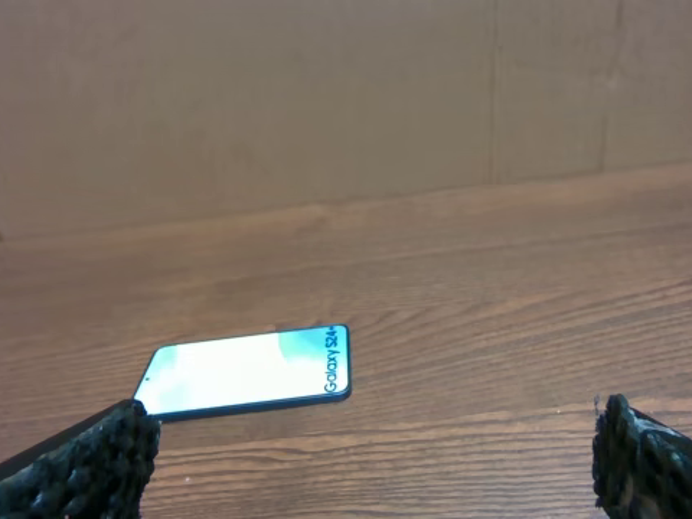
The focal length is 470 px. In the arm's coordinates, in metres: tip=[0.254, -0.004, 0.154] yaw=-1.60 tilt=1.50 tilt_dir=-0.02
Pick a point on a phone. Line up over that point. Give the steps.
Phone: pixel (278, 369)
Going straight down, the gripper lands: below the image
Gap right in the image ≈ -0.088 m
Gap up in the image ≈ 0.191 m
Image right, in the arm's axes = (cos(yaw), sin(yaw)) = (cos(-1.60), sin(-1.60)) = (-0.029, -1.000)
Image up, in the arm's axes = (-sin(yaw), cos(yaw)) = (1.000, -0.029)
Move = gap right × image right + gap up × image up = -0.088 × (-0.029, -1.000) + 0.191 × (1.000, -0.029) = (0.194, 0.082) m
Target = tip + move = (0.254, -0.004) + (0.194, 0.082) = (0.448, 0.078) m
Length of the move = √(0.194² + 0.082²) = 0.211 m
Lined up before moving (within 0.02 m)? 0.211 ≥ 0.02, so no
